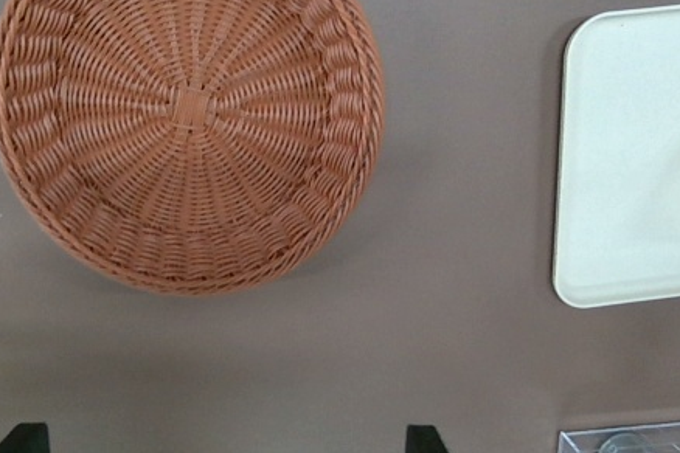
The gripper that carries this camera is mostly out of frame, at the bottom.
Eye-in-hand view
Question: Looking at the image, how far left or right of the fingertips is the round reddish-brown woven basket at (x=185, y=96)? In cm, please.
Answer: 6 centimeters to the left

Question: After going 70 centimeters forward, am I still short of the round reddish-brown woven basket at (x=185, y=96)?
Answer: No

